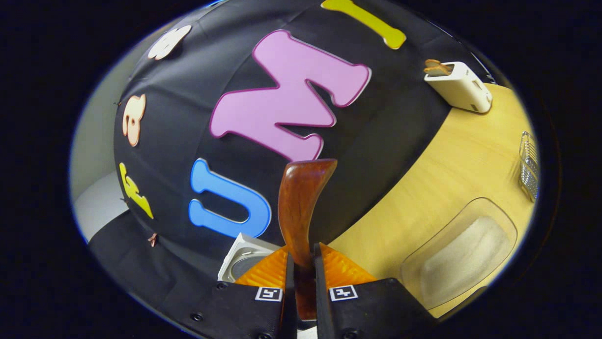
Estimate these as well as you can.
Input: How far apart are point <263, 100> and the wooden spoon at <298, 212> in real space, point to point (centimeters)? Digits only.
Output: 33.4
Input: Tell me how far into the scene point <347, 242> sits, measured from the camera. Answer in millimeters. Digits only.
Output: 593
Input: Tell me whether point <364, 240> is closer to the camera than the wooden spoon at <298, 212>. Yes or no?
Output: no
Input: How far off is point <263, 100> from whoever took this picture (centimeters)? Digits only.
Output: 33.2
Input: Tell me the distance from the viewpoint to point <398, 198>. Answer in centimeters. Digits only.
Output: 48.5
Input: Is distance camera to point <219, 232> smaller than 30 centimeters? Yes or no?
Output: no
